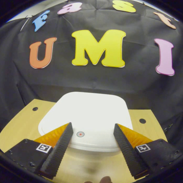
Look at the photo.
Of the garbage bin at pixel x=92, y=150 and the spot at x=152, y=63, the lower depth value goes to the garbage bin at pixel x=92, y=150.
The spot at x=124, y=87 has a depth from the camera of 20.1 inches.
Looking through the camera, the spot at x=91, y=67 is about 20.0 inches away.
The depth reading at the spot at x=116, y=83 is 20.2 inches.
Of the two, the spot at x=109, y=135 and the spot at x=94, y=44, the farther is the spot at x=94, y=44.
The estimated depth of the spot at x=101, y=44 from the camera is 17.2 inches.
